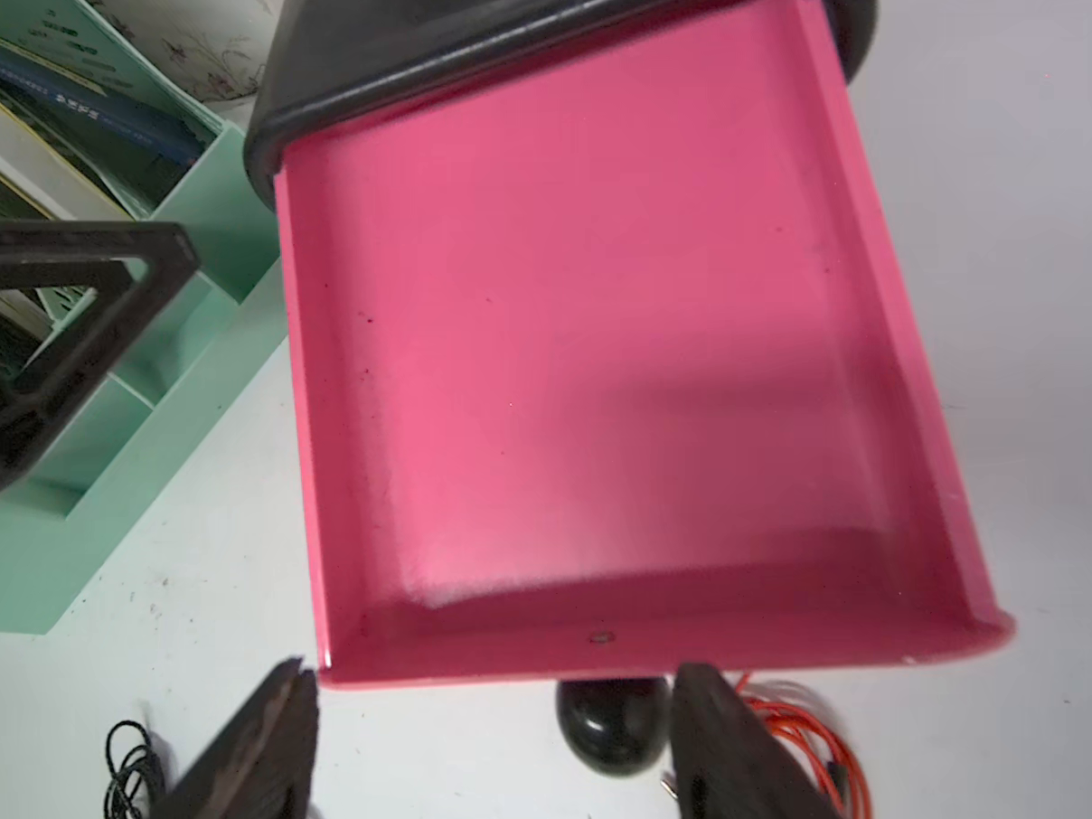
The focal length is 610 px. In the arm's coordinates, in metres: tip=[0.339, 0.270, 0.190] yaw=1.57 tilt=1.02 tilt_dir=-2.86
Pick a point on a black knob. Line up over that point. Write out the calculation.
Black knob: pixel (607, 735)
Where the gripper would land: (599, 699)
Error right in the picture ≈ 0.001 m
Error up in the picture ≈ -0.007 m
Picture right, in the arm's axes = (cos(yaw), sin(yaw)) = (cos(1.57), sin(1.57)) = (0.001, 1.000)
Picture up, in the arm's axes = (-sin(yaw), cos(yaw)) = (-1.000, 0.001)
Move = error right · picture right + error up · picture up = 0.001 · (0.001, 1.000) + (-0.007) · (-1.000, 0.001) = (0.007, 0.001) m
Goal = tip + move = (0.339, 0.270) + (0.007, 0.001) = (0.346, 0.271) m
Length of the move = √(0.007² + 0.001²) = 0.007 m
Lined up to begin with (within 0.02 m)? 0.007 < 0.02, so yes
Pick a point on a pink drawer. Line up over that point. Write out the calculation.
Pink drawer: pixel (593, 335)
Where the gripper would land: (599, 699)
Error right in the picture ≈ 0.007 m
Error up in the picture ≈ 0.095 m
Picture right, in the arm's axes = (cos(yaw), sin(yaw)) = (cos(1.57), sin(1.57)) = (0.001, 1.000)
Picture up, in the arm's axes = (-sin(yaw), cos(yaw)) = (-1.000, 0.001)
Move = error right · picture right + error up · picture up = 0.007 · (0.001, 1.000) + 0.095 · (-1.000, 0.001) = (-0.095, 0.007) m
Goal = tip + move = (0.339, 0.270) + (-0.095, 0.007) = (0.244, 0.277) m
Length of the move = √((-0.095)² + 0.007²) = 0.095 m
Lined up to begin with (within 0.02 m)? 0.095 ≥ 0.02, so no
